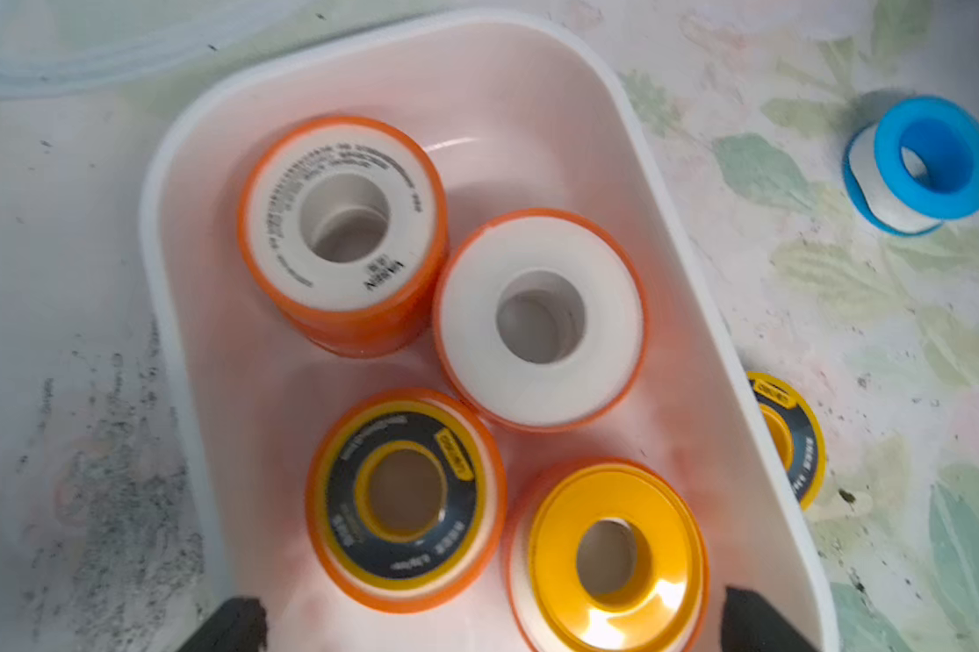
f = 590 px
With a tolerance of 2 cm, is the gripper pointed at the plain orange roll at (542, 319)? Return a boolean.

false

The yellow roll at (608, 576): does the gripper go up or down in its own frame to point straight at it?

down

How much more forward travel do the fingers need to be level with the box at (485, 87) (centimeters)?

~18.6 cm

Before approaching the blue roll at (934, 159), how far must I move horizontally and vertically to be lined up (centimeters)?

20.5 cm right, then 0.6 cm up

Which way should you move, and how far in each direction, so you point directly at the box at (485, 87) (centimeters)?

0.2 cm left, then 3.9 cm up

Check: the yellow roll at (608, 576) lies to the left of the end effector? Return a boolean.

false

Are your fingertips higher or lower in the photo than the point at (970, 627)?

higher

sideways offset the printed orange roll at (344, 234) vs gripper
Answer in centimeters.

5.4 cm left

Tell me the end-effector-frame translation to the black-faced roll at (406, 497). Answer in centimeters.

2.8 cm left, then 6.8 cm down, then 8.3 cm forward

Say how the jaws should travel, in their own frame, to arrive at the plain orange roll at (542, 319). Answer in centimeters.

2.0 cm right, then 3.2 cm down, then 13.0 cm forward

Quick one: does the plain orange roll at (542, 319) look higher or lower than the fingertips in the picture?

higher

